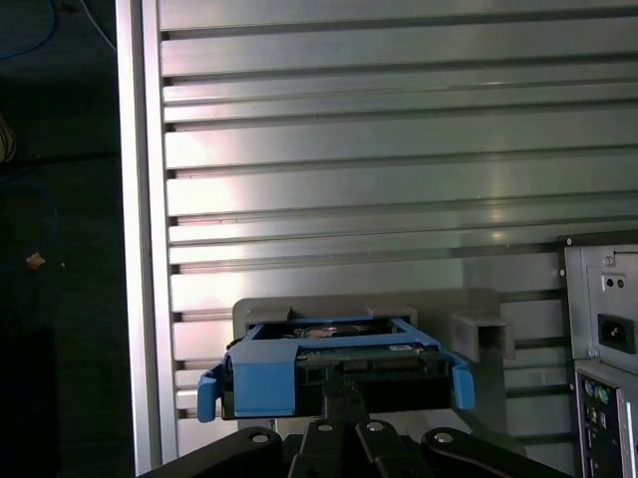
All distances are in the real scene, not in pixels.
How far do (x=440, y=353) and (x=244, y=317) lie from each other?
176mm

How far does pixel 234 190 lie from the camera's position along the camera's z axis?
1.074 feet

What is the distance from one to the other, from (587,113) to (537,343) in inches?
7.88

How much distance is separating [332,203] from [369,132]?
0.220 feet

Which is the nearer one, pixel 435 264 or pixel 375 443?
pixel 375 443

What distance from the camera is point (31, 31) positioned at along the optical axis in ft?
3.769

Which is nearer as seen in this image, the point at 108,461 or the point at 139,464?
the point at 139,464

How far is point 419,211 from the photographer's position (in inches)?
12.92

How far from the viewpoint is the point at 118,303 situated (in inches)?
43.39

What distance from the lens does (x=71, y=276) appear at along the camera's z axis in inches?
43.65

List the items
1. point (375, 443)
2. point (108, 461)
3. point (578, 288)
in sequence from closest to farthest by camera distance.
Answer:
point (375, 443), point (578, 288), point (108, 461)

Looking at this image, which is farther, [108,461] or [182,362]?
[108,461]

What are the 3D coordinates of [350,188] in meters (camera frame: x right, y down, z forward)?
(0.026, -0.045, 0.328)

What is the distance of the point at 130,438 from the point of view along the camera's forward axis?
42.73 inches

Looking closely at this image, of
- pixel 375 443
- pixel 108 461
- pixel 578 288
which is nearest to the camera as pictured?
pixel 375 443

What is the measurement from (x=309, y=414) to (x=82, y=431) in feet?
3.987

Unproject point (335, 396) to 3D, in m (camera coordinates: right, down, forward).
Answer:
(0.006, 0.057, 0.147)

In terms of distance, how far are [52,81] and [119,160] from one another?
0.317m

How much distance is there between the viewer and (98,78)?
44.64 inches

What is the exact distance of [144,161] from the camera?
13.01 inches

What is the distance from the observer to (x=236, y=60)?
33.0cm

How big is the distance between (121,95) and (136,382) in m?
0.240

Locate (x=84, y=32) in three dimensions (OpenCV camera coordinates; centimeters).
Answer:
(-68.9, -61.9, 114.3)
